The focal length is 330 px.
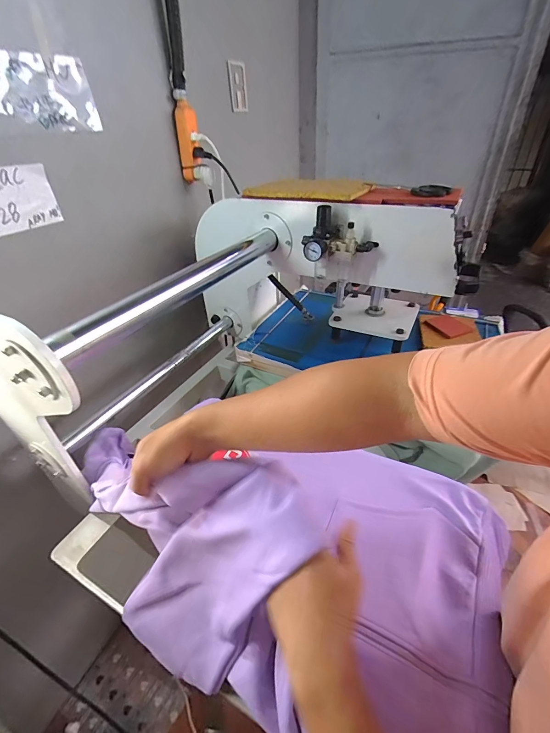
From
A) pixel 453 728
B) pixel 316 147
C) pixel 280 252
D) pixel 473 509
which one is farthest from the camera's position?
pixel 316 147

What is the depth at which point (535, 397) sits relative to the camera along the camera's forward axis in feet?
0.697

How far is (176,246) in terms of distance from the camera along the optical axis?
948 mm

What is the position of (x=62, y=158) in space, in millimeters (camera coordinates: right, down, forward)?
(-429, -420, 656)

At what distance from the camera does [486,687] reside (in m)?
0.365

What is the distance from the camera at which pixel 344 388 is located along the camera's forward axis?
0.972 feet

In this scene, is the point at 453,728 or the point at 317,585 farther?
the point at 453,728

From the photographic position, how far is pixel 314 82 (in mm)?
1367

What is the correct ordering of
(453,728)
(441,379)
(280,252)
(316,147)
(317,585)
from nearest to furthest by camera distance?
(441,379), (317,585), (453,728), (280,252), (316,147)

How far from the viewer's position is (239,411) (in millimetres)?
349

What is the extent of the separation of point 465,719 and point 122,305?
63.2 cm

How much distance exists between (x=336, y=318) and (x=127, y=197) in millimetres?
595

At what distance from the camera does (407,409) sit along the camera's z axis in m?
0.286

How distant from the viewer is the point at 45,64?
1.899ft

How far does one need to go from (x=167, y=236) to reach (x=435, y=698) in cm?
104.0

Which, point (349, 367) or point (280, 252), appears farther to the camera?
point (280, 252)

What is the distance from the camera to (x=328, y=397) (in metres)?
0.301

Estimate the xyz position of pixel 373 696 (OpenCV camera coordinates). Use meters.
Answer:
(0.107, 0.357, 0.352)

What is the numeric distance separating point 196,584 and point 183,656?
9.1 cm

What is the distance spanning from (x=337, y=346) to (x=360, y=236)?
263mm

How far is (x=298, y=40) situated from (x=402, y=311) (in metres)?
1.248

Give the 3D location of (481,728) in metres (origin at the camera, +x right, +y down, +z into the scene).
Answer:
(0.217, 0.380, 0.342)

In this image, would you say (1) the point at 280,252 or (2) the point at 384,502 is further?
(1) the point at 280,252
